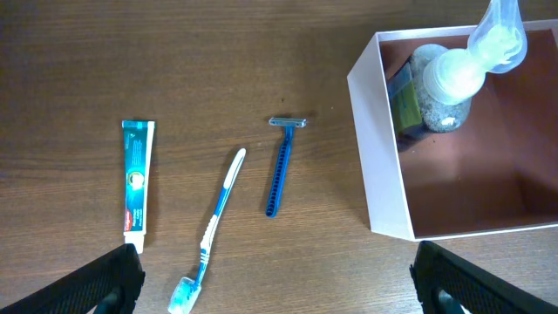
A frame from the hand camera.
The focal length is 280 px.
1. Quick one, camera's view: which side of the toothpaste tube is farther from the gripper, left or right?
left
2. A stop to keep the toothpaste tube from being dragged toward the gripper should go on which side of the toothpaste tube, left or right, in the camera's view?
right
